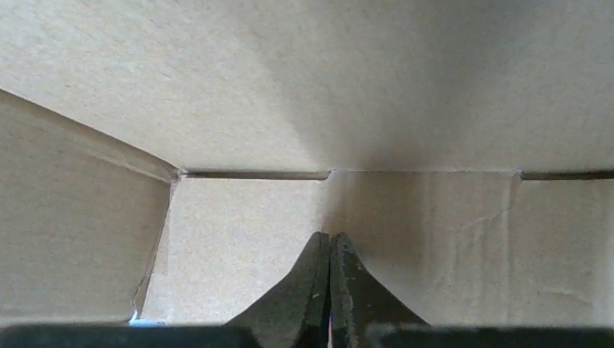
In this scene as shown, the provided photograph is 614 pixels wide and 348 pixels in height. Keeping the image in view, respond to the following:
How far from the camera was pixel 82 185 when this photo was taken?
13.2 cm

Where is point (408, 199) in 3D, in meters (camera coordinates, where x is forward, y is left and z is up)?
(0.145, -0.031, -0.008)

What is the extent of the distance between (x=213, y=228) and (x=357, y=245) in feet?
0.161

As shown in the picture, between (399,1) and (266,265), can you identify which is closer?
(399,1)

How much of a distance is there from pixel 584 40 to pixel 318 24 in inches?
1.61

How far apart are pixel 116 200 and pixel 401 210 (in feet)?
0.281

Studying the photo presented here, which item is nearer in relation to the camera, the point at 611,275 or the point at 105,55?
the point at 105,55

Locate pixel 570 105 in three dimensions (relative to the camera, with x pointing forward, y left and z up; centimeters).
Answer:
(9.2, -5.3, 1.4)

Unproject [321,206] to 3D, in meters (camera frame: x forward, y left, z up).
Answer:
(0.152, -0.005, -0.010)

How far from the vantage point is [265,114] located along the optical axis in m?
0.111

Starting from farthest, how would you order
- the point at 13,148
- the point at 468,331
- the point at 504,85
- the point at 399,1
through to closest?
the point at 13,148
the point at 504,85
the point at 399,1
the point at 468,331

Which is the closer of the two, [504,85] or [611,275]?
[504,85]

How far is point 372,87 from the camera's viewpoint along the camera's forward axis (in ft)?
0.305

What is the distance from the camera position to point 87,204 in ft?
0.444

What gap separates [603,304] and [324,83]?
4.04 inches

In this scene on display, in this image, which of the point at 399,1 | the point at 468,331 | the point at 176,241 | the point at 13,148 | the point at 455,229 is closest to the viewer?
the point at 468,331

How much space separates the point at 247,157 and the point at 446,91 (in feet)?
0.239

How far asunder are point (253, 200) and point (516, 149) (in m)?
0.082

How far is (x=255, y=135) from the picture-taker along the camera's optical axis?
12.7 centimetres

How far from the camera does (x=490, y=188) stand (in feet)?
0.453

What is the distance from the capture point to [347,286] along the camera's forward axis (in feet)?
0.315

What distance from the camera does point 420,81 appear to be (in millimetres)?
89

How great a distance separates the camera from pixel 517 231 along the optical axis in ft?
0.445
